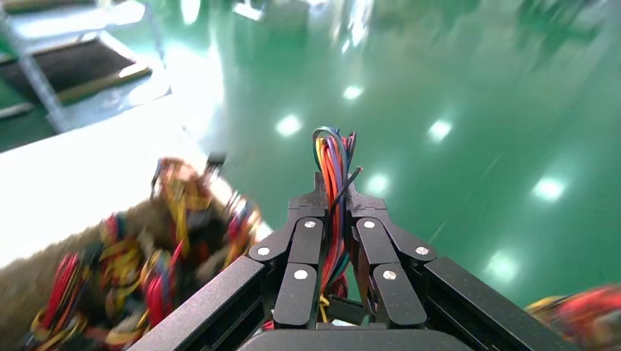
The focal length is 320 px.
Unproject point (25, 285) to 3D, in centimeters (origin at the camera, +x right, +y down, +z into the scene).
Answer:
(-27.6, 10.3, 30.5)

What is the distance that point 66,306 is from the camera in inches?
11.83

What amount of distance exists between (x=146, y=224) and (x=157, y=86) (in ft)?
4.813

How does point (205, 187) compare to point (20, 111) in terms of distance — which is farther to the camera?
point (20, 111)

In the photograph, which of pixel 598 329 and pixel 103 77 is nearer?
pixel 598 329

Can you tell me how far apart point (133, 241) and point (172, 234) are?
0.138ft

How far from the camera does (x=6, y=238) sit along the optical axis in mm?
612

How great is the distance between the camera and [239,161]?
5.810 feet

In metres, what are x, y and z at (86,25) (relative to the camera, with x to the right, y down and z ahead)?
(-0.917, -0.626, 1.284)

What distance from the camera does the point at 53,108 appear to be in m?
1.237

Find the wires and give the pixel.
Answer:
[333,156]

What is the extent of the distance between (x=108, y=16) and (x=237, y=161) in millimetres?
857

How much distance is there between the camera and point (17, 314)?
310 millimetres

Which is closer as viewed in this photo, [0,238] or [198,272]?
[198,272]

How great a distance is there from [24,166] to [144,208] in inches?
25.64

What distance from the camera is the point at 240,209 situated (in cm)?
32.0

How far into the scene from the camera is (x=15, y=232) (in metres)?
0.625

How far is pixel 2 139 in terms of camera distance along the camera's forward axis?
174.1cm
